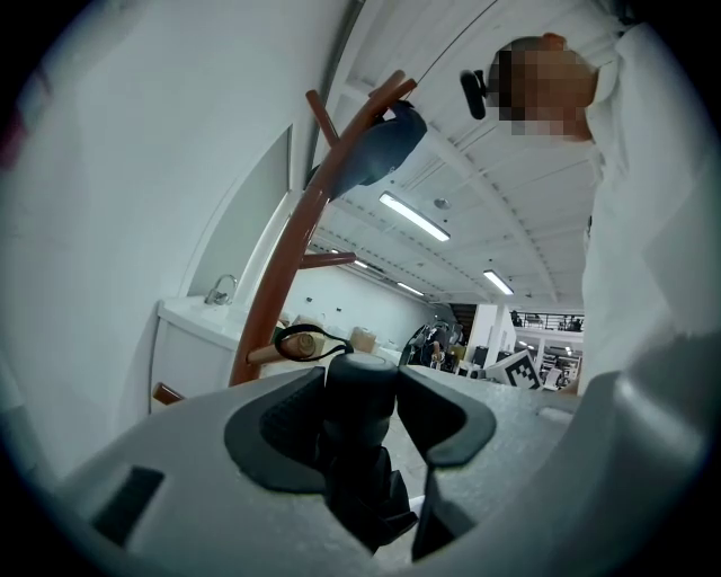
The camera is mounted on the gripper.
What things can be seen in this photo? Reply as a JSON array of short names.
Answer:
["wooden coat stand", "dark cap", "black strap", "sink faucet", "white counter", "ceiling lights", "person in white", "black-and-white marker", "cardboard box", "gripper"]
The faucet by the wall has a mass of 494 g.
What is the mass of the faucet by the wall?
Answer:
The faucet by the wall has a mass of 494 g.
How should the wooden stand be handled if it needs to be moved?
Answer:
Hold the main pole and keep it upright.
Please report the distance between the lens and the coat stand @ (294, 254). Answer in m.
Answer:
Looks like 0.18 m.
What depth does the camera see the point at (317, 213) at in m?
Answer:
About 0.19 m from the camera.
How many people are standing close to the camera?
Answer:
There is one person close to the camera.
